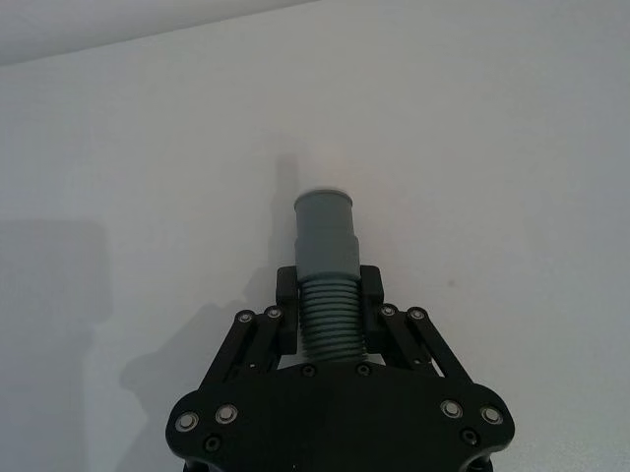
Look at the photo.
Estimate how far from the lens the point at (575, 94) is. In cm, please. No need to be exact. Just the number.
22

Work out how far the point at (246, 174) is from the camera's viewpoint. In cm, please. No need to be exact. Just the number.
19

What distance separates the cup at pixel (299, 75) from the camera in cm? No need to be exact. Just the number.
not in this picture

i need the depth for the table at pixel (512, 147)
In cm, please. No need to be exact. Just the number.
20

